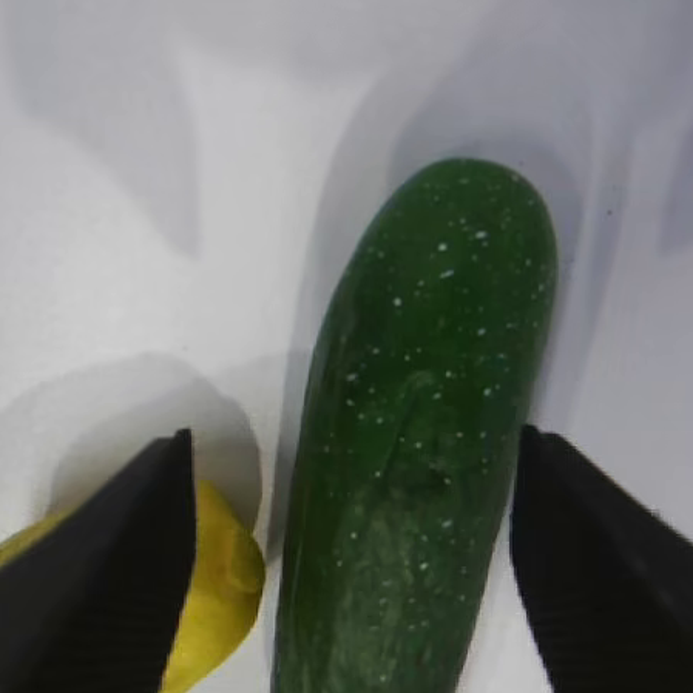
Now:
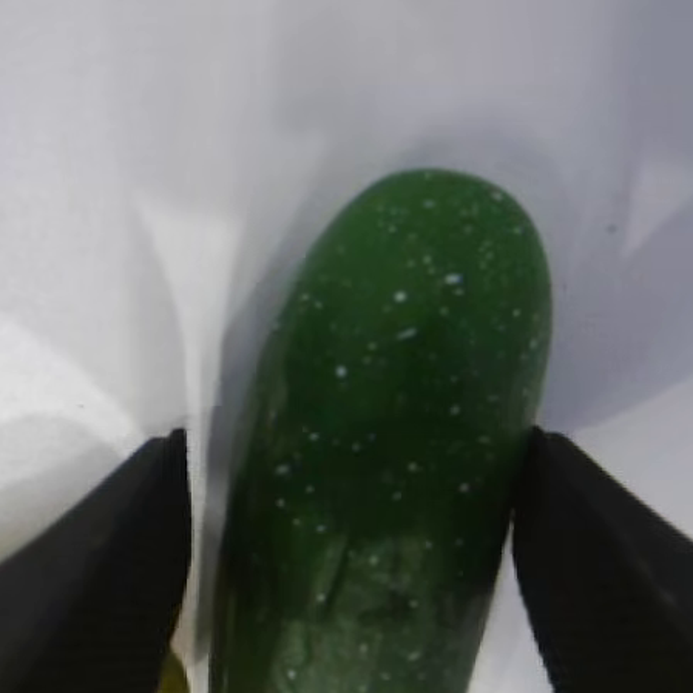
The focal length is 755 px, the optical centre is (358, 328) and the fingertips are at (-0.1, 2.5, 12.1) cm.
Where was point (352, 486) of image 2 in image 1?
[403, 387]
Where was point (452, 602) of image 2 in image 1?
[477, 484]
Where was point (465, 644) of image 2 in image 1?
[488, 518]
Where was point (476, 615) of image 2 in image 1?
[496, 500]
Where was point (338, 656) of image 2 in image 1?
[390, 520]
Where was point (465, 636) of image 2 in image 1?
[487, 513]
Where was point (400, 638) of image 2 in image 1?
[437, 508]
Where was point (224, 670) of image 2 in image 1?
[299, 542]
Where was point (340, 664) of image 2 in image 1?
[391, 527]
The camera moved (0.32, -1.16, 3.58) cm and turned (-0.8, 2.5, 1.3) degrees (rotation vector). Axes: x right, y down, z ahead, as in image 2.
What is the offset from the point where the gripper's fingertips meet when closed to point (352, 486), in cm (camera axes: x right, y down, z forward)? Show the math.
In image 1: (403, 387)
Lens distortion: small
With the camera's turn undone = (403, 387) rotated by (0.8, -2.5, -1.3) degrees = (371, 376)
Disparity in y = 376 - 486 = -110 px
Pixels from centre = 376 - 328 = 48 px
Depth = (focal length × move down - pixels from centre × move ahead) / disparity = (755 × (-1.16) - 48 × 3.58) / (-110) = (-875.8 - 171.84) / (-110) = -1047.64 / (-110) = 9.5 cm
Right of the camera = (x - centre x) × depth / focal length = (352 - 358) × 9.5 / 755 = -0.1 cm
Down from the camera = (y - centre y) × depth / focal length = (486 - 328) × 9.5 / 755 = 2.0 cm
Offset = (right, down, depth) - fingertips = (-0.1, 2.0, 9.5) - (-0.1, 2.5, 12.1) = (0.0, -0.5, -2.6) cm
Between the fingers? maybe
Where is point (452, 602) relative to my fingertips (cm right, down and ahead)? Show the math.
In image 1: (477, 484)
Lens distortion: small
With the camera's turn undone = (477, 484) rotated by (0.8, -2.5, -1.3) degrees = (447, 470)
Disparity in y = 470 - 602 = -132 px
Pixels from centre = 470 - 328 = 142 px
Depth = (focal length × move down - pixels from centre × move ahead) / disparity = (755 × (-1.16) - 142 × 3.58) / (-132) = (-875.8 - 508.36) / (-132) = -1384.16 / (-132) = 10.5 cm
Right of the camera = (x - centre x) × depth / focal length = (452 - 358) × 10.5 / 755 = 1.3 cm
Down from the camera = (y - centre y) × depth / focal length = (602 - 328) × 10.5 / 755 = 3.8 cm
Offset = (right, down, depth) - fingertips = (1.3, 3.8, 10.5) - (-0.1, 2.5, 12.1) = (1.4, 1.3, -1.6) cm
Between the fingers? yes
